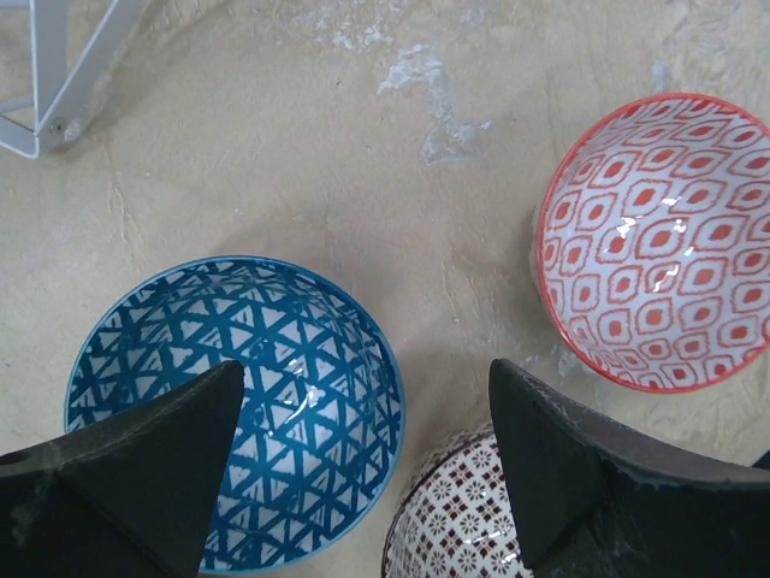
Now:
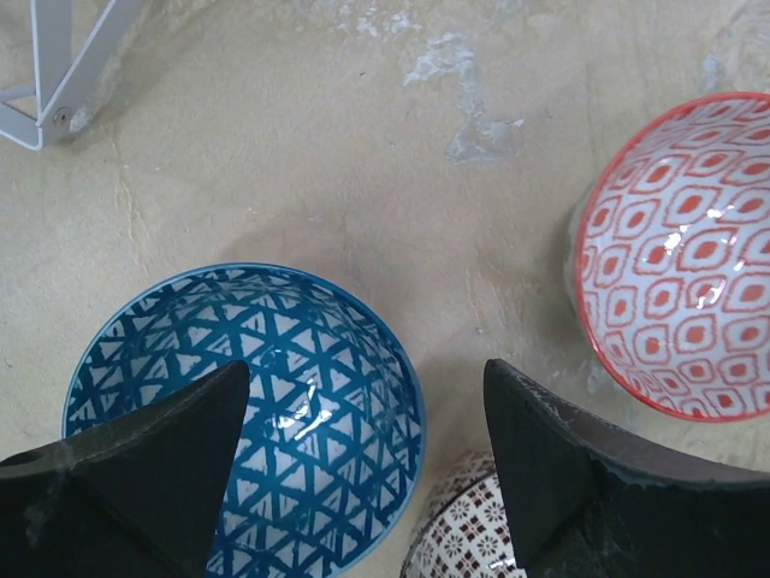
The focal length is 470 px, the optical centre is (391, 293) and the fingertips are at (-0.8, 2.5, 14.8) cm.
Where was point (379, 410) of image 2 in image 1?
[362, 394]
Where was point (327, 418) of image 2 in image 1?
[314, 405]
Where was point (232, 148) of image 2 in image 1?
[219, 154]
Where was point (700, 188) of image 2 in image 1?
[653, 181]
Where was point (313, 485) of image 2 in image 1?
[302, 469]
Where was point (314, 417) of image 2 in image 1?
[301, 404]
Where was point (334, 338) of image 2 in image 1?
[318, 328]
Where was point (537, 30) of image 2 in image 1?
[499, 41]
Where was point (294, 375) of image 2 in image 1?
[281, 365]
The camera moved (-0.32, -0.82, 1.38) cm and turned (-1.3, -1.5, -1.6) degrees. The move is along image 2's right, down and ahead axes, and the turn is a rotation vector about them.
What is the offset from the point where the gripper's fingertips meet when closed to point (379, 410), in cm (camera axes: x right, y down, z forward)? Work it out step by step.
In image 1: (362, 394)
Lens distortion: small
Without the rotation = (362, 394) rotated by (1.3, 1.5, 1.6) degrees = (372, 382)
Parallax in y = 382 - 410 = -28 px
Pixels from centre = 382 - 293 = 89 px
Depth = (focal length * move down - pixels from centre * move ahead) / parallax = (470 * (-0.82) - 89 * 1.38) / (-28) = (-385.4 - 122.82) / (-28) = -508.22 / (-28) = 18.2 cm
Right of the camera = (x - centre x) * depth / focal length = (379 - 391) * 18.2 / 470 = -0.5 cm
Down from the camera = (y - centre y) * depth / focal length = (410 - 293) * 18.2 / 470 = 4.5 cm
From the fingertips = (right, down, depth) - fingertips = (-0.5, 4.5, 18.2) - (-0.8, 2.5, 14.8) = (0.3, 2.0, 3.4) cm
Between the fingers? no
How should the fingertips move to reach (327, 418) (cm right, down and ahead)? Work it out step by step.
In image 1: (314, 405)
Lens distortion: small
Without the rotation = (314, 405) rotated by (1.3, 1.5, 1.6) degrees = (324, 391)
Parallax in y = 391 - 418 = -27 px
Pixels from centre = 391 - 293 = 98 px
Depth = (focal length * move down - pixels from centre * move ahead) / parallax = (470 * (-0.82) - 98 * 1.38) / (-27) = (-385.4 - 135.24) / (-27) = -520.64 / (-27) = 19.3 cm
Right of the camera = (x - centre x) * depth / focal length = (327 - 391) * 19.3 / 470 = -2.6 cm
Down from the camera = (y - centre y) * depth / focal length = (418 - 293) * 19.3 / 470 = 5.1 cm
From the fingertips = (right, down, depth) - fingertips = (-2.6, 5.1, 19.3) - (-0.8, 2.5, 14.8) = (-1.8, 2.6, 4.5) cm
Between the fingers? no
